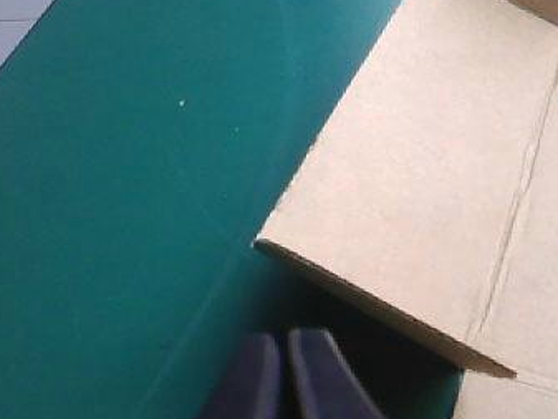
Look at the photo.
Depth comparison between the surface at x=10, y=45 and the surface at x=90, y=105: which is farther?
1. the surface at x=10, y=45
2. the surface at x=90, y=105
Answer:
1. the surface at x=10, y=45
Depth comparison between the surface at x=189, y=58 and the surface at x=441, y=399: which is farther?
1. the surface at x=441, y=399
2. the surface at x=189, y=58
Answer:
2. the surface at x=189, y=58
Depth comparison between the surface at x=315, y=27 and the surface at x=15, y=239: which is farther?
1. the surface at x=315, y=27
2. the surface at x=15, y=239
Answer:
1. the surface at x=315, y=27
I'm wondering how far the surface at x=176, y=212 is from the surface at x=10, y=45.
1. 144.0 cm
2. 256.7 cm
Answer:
1. 144.0 cm
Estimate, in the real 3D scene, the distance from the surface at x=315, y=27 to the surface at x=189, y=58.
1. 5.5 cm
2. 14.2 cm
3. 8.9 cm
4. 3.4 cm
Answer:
3. 8.9 cm
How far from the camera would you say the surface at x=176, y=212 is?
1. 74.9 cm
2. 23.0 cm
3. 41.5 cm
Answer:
3. 41.5 cm
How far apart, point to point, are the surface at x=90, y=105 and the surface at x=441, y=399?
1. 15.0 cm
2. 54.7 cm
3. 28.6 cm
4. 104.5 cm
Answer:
3. 28.6 cm
